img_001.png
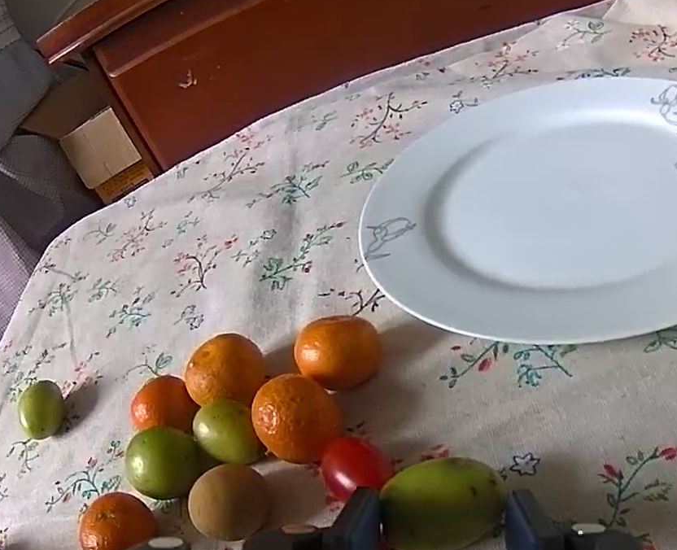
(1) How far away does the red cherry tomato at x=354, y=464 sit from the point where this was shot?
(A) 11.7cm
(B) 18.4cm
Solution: (B) 18.4cm
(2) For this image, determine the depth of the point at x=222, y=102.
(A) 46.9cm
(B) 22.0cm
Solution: (A) 46.9cm
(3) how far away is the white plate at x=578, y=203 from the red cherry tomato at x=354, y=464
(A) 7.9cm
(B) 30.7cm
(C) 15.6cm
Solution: (C) 15.6cm
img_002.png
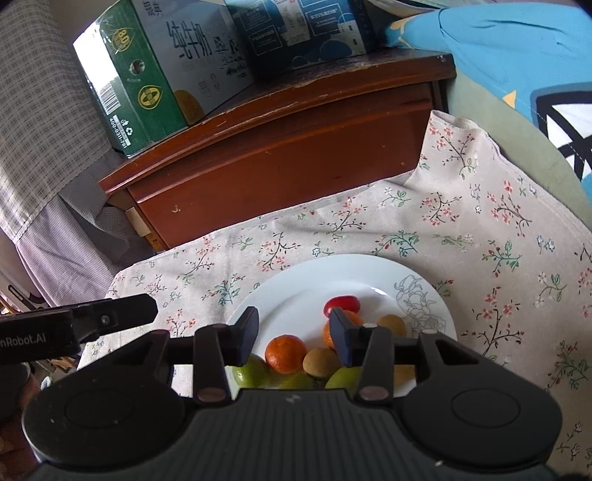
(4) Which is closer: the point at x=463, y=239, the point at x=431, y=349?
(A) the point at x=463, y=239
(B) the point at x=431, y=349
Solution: (B) the point at x=431, y=349
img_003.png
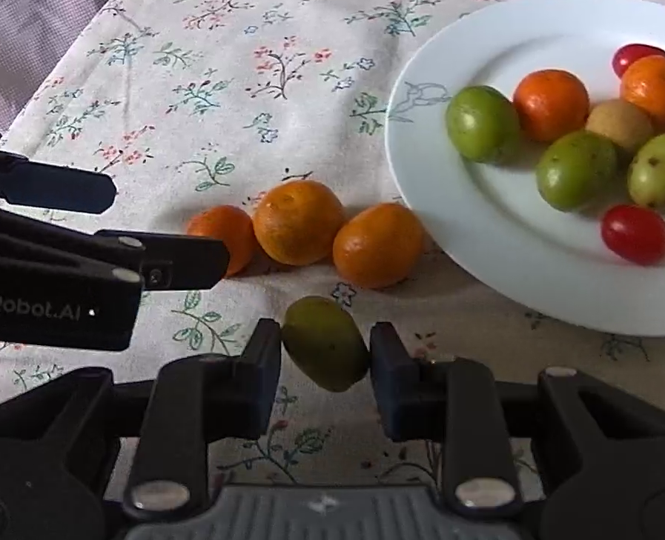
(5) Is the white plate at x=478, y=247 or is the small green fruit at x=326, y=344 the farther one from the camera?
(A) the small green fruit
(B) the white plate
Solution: (B) the white plate
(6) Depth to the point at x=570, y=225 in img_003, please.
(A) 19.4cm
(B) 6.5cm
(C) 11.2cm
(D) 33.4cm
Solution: (A) 19.4cm
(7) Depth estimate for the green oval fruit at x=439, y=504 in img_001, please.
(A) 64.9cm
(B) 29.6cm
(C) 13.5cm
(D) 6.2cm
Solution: (C) 13.5cm
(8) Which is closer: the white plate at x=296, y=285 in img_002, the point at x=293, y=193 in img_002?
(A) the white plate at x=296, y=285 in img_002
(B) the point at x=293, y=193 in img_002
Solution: (A) the white plate at x=296, y=285 in img_002
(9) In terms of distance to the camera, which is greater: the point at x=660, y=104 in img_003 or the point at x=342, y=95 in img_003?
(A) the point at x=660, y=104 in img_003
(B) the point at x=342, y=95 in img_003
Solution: (B) the point at x=342, y=95 in img_003
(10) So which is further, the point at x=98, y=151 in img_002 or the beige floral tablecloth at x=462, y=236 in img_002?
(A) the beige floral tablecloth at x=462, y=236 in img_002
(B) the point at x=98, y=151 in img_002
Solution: (B) the point at x=98, y=151 in img_002
